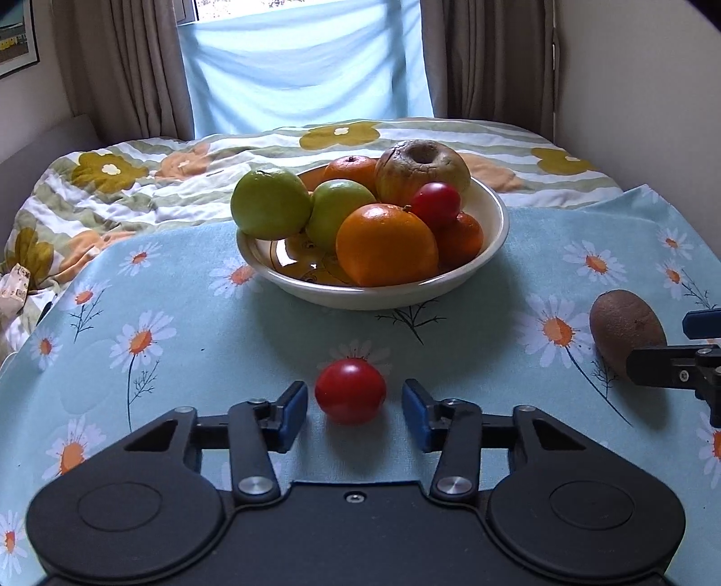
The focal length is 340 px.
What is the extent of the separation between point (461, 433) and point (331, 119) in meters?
1.56

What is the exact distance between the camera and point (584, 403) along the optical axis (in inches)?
5.77

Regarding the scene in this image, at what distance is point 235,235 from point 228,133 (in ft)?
4.73

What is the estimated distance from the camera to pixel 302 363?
0.614 ft

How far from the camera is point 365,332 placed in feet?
0.65

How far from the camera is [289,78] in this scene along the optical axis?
1220mm

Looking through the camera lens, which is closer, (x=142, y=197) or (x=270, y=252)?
(x=270, y=252)

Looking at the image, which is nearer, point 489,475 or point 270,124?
point 489,475

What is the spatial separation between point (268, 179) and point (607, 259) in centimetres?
27.7

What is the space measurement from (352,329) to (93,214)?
1061 mm

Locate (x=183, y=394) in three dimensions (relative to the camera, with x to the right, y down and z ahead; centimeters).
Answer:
(-10.2, 4.9, 17.8)

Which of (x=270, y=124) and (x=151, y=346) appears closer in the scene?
(x=151, y=346)

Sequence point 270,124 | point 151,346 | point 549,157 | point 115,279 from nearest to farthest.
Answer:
point 151,346 → point 115,279 → point 549,157 → point 270,124

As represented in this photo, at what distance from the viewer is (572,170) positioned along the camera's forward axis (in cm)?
71.7

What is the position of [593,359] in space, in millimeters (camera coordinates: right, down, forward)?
(144, 28, 164)

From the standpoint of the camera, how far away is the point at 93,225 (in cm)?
77.5

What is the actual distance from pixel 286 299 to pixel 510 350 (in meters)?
0.15

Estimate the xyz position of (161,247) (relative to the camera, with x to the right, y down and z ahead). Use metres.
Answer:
(-0.199, -0.067, 0.300)

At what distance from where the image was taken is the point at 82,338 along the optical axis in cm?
21.9

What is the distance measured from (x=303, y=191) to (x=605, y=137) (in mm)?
1169

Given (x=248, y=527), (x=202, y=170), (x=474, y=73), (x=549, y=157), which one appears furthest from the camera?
(x=474, y=73)

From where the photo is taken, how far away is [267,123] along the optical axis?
4.462 feet

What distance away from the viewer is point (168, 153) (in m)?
1.11
